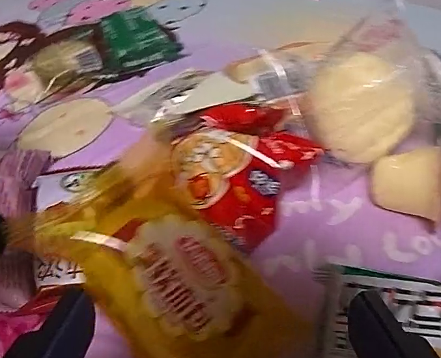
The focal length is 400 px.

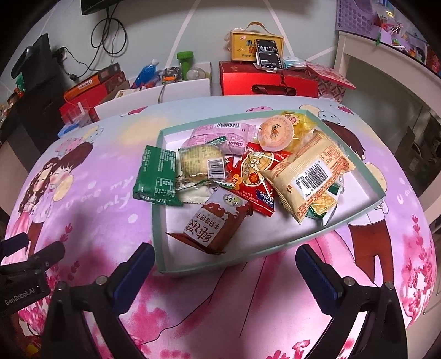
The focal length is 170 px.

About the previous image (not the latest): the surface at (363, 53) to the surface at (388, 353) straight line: 15.7 centimetres
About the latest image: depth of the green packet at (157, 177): 17.0 centimetres
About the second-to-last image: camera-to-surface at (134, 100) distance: 26.9 centimetres
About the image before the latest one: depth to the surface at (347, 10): 34.8 centimetres
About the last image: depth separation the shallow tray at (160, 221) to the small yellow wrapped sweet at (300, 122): 4.7 centimetres
